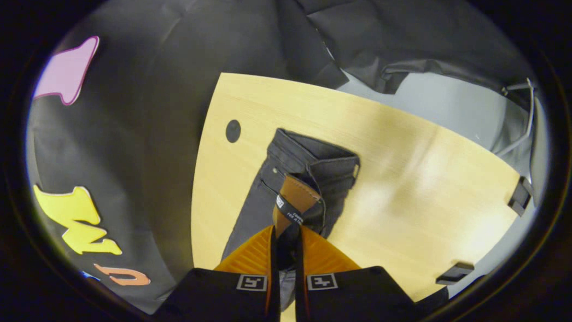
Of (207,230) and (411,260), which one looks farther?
(207,230)

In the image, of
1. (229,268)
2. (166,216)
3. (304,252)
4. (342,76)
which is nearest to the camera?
(229,268)

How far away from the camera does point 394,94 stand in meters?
0.751

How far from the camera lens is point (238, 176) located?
0.388m

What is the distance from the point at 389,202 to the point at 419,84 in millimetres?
889

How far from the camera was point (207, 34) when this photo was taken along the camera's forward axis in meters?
0.294

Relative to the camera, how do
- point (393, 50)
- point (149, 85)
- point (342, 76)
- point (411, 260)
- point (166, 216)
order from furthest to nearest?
point (342, 76)
point (393, 50)
point (166, 216)
point (149, 85)
point (411, 260)

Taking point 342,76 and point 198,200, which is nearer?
point 198,200

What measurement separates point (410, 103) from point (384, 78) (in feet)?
0.681

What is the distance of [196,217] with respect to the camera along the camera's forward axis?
54.1 cm

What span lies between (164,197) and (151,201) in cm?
4.8

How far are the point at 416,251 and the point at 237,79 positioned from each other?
533 millimetres

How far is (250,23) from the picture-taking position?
0.326 meters

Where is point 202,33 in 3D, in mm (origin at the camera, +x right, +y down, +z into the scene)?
(-204, -350, 283)

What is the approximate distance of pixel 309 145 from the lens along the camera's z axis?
0.272 metres

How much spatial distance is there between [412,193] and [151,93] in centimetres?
53.8

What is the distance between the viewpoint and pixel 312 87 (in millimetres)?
265

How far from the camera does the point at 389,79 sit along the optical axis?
732 mm

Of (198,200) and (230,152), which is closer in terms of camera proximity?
(230,152)

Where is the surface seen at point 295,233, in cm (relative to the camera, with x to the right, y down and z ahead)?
(0.7, 6.3, 12.5)

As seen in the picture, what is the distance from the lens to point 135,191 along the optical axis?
1.106 ft

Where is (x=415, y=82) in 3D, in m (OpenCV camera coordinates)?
(0.694, -0.463, 0.665)

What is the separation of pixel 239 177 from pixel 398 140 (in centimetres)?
32.2
